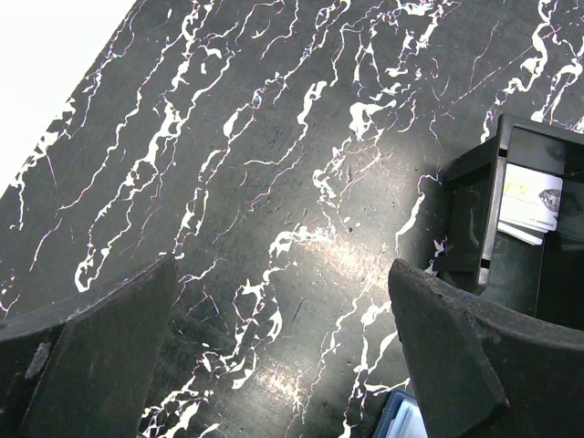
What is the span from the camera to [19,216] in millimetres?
326

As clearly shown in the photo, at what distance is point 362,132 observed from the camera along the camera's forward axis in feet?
1.173

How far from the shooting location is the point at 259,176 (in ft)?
1.131

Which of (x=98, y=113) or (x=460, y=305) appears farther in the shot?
(x=98, y=113)

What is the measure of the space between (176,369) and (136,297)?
238mm

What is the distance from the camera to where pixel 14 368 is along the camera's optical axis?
2.42 inches

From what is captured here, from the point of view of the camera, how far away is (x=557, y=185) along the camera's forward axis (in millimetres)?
346

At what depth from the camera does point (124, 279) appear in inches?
4.49

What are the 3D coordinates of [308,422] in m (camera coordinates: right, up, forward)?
(0.021, -0.180, 0.317)

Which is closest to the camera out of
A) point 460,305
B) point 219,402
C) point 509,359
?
point 509,359

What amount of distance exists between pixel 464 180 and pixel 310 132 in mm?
152

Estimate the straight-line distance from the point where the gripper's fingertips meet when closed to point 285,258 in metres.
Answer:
0.187

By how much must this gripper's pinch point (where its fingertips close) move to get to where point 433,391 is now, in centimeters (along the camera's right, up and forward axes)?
(4.5, -3.0, -4.6)

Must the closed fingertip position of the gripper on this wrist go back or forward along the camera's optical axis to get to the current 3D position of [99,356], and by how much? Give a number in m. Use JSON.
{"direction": "back", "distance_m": 0.060}

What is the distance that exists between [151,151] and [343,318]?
0.241m

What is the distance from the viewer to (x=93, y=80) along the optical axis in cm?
34.8

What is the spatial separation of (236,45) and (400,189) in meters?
0.220

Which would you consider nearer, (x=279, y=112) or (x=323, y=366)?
(x=323, y=366)

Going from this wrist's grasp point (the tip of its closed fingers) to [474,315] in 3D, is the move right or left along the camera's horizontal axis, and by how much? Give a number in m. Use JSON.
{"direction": "right", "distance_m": 0.048}

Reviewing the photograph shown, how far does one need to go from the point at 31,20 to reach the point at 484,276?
0.477 m

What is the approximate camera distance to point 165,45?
0.357 m

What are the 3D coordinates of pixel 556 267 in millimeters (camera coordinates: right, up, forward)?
(254, -43, 331)

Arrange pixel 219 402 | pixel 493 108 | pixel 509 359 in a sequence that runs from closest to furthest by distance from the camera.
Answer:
1. pixel 509 359
2. pixel 219 402
3. pixel 493 108

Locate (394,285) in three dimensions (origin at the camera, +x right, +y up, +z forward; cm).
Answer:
(4.3, -2.5, 14.0)

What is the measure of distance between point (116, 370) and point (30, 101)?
35.2 centimetres

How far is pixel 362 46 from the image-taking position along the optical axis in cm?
37.0

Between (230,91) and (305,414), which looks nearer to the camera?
(305,414)
